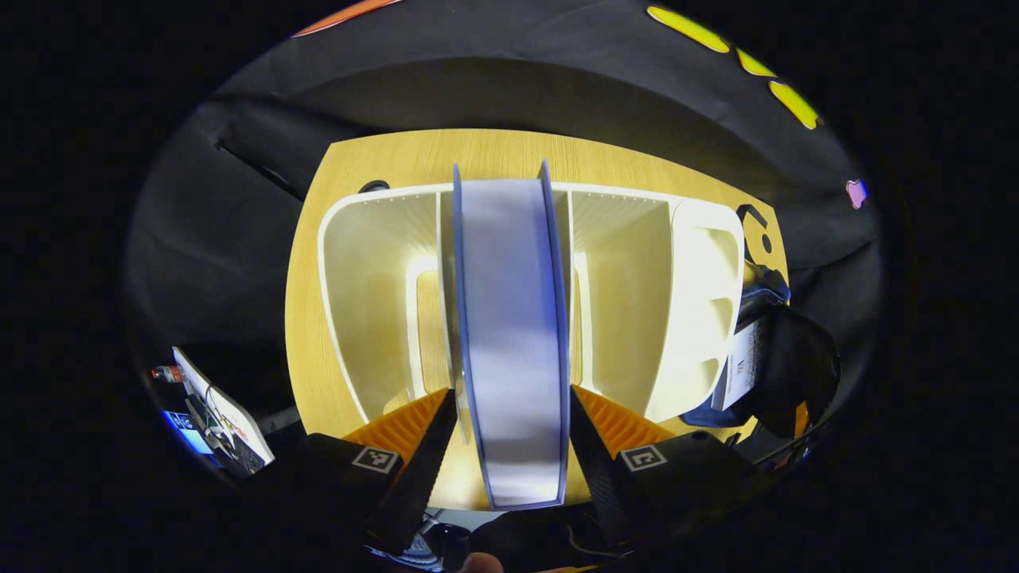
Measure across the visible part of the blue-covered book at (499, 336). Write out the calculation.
Physical size ~ 5.1 cm
Endpoints: (457, 339), (567, 332)
Size in the image = sqrt((567 - 457)**2 + (339 - 332)**2) = 110 px
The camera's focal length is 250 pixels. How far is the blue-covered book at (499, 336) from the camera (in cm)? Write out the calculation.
Distance = focal length * physical size / size in the image = 250 * 5.1 / 110 = 11.6 cm
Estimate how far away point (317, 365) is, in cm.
28.5
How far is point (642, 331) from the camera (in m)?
0.197
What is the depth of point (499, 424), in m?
0.112
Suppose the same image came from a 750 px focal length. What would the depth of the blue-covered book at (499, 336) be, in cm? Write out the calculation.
Distance = focal length * physical size / size in the image = 750 * 5.1 / 110 = 34.8 cm
